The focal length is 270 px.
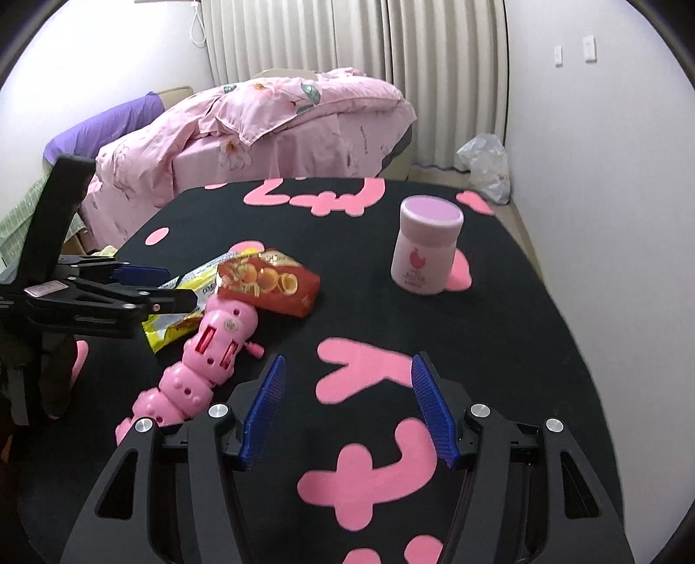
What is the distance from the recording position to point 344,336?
0.614ft

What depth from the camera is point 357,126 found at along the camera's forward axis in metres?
0.637

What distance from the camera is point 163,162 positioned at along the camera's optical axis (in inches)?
20.38

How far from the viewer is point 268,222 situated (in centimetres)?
30.4

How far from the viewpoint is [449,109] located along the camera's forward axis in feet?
5.276

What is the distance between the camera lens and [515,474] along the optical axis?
0.106 m

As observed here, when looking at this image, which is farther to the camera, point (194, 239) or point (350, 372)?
point (194, 239)

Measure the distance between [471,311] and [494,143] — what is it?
5.582 feet

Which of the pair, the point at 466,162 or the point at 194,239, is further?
the point at 466,162

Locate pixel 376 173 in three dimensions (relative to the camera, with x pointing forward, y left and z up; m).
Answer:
(0.847, -0.098, 0.403)

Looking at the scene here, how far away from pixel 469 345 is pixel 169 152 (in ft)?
2.496

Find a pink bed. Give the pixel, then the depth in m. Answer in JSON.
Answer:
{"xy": [278, 126], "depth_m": 0.418}

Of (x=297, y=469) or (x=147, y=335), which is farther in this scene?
(x=147, y=335)

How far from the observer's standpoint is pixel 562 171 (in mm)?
700

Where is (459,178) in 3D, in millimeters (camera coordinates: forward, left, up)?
(1788, -847, 858)

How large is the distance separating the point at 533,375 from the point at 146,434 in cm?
21.7

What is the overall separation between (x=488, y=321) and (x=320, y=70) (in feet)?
8.022

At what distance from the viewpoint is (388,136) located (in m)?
0.919
